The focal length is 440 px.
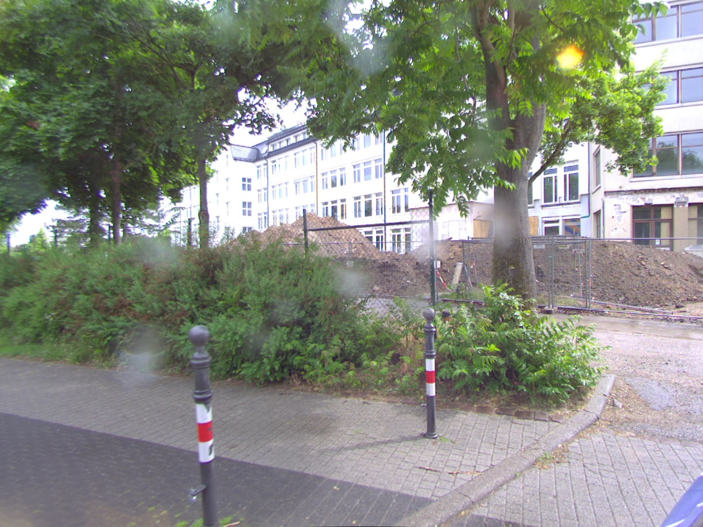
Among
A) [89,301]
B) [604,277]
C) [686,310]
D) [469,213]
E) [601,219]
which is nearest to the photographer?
[469,213]

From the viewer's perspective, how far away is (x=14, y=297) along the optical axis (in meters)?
7.87

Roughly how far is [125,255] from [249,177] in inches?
2688

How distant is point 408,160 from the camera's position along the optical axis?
459 centimetres

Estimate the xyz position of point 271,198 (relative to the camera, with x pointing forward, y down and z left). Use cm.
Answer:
(6942, -997, 1255)

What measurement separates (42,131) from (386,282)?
38.0ft

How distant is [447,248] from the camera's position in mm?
22825

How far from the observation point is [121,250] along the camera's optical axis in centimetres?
696

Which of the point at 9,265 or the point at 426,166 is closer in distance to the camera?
the point at 426,166

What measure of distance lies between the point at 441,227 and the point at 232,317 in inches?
1396

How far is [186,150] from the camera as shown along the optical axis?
8.30 meters

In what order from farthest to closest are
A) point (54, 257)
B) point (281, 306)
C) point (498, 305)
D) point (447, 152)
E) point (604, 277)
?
point (604, 277)
point (54, 257)
point (281, 306)
point (498, 305)
point (447, 152)

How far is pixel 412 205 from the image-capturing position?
41.7 meters

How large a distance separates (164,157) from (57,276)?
7225mm

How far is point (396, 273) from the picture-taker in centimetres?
1718

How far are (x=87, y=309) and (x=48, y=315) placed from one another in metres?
0.81

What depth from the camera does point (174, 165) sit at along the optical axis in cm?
1310

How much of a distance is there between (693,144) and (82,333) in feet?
124

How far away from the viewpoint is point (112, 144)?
9579 mm

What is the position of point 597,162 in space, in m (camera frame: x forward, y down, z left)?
(31.32, -7.11, -18.05)

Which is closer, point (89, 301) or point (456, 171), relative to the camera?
point (456, 171)

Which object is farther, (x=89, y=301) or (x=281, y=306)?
(x=89, y=301)

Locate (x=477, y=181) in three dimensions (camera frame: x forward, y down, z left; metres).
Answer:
(4.10, -0.75, -1.20)
